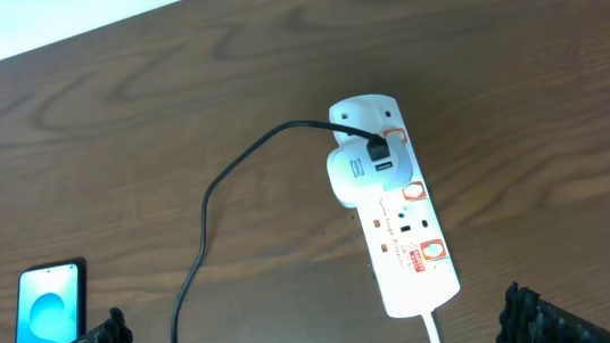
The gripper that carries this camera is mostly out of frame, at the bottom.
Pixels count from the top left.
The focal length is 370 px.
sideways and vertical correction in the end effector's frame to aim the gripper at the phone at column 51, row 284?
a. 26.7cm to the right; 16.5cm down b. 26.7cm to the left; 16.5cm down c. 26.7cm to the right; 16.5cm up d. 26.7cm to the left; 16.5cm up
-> b.
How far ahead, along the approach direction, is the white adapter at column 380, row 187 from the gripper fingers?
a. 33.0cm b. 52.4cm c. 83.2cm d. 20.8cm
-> d.
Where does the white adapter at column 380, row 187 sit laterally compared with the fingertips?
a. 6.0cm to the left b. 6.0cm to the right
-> b.
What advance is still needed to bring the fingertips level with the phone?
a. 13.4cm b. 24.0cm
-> b.
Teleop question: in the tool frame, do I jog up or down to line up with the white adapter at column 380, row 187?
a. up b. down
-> b.
